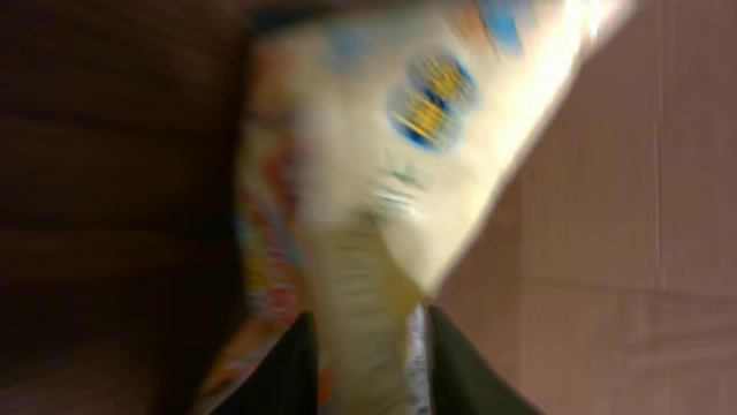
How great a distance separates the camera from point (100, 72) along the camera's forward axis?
11.6 centimetres

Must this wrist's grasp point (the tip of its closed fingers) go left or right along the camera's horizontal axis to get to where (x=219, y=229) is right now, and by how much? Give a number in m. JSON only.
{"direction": "left", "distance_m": 0.058}

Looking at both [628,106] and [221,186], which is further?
[628,106]

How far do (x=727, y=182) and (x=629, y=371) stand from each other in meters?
0.266

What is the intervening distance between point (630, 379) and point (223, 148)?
58.9 centimetres

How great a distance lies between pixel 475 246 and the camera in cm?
40.1

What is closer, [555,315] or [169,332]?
[169,332]

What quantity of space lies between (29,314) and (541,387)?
2.002ft

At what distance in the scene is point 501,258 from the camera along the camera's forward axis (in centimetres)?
48.2

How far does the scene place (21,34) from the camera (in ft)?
0.332

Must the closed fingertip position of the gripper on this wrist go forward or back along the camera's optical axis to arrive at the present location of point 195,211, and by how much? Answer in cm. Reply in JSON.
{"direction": "forward", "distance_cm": 4.6}

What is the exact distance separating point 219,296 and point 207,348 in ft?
0.065

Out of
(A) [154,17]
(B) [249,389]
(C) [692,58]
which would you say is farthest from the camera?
(C) [692,58]

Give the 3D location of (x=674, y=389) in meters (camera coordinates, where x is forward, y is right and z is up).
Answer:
(0.466, 0.389, -0.230)

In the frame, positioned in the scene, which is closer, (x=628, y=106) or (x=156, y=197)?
(x=156, y=197)

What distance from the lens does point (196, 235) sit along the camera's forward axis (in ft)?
0.464

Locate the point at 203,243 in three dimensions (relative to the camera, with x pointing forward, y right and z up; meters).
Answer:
(0.144, -0.062, -0.015)

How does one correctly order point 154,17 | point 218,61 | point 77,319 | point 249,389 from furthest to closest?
1. point 218,61
2. point 154,17
3. point 77,319
4. point 249,389

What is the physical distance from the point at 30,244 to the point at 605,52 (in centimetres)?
62.5

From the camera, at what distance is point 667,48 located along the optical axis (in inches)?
18.49

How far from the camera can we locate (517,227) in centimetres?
55.6

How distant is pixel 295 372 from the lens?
6.5 centimetres

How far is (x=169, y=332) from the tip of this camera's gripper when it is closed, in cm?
7.9

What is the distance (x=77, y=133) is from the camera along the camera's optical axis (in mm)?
111

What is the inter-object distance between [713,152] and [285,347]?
0.588 m

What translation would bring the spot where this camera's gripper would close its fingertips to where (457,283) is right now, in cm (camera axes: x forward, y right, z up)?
(26.2, 8.9, -3.9)

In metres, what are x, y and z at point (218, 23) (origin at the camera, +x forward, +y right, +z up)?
(0.151, -0.060, 0.074)
